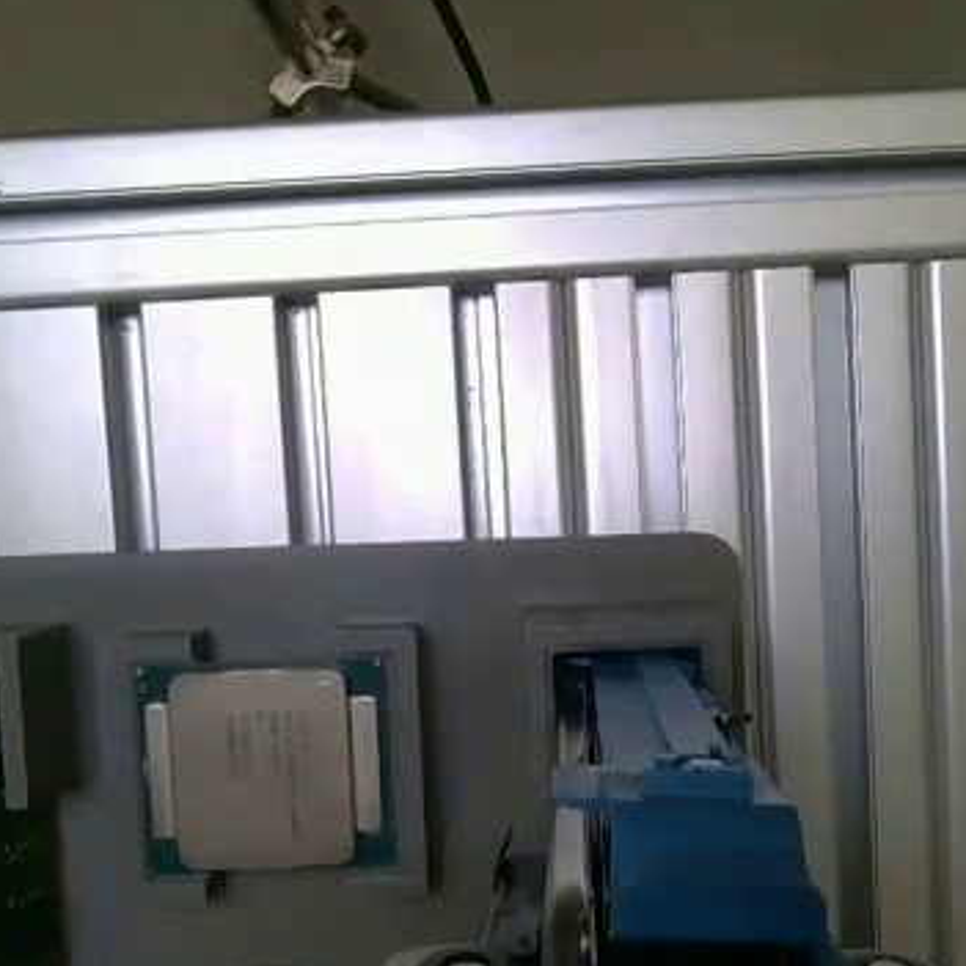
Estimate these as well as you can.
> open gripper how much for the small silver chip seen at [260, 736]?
1.4 in
